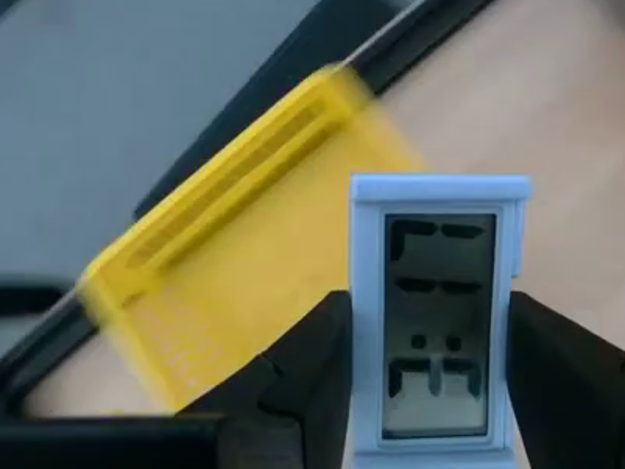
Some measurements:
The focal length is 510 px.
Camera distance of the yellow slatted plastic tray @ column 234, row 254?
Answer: 28.7 centimeters from the camera.
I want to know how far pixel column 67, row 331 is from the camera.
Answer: The depth is 30.1 centimeters.
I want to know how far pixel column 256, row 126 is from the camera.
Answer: That's 23.0 centimeters.
